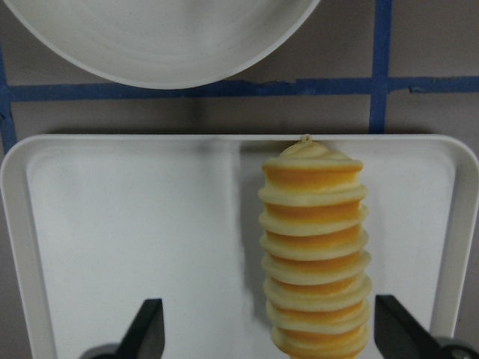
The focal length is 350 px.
the plate at 159,44 approach depth from the gripper tips: 6 centimeters.
the plate at 159,44 horizontal side vs hand: Left.
vertical error from the tool axis to the plate at 159,44, wrist view: 13 centimeters up.
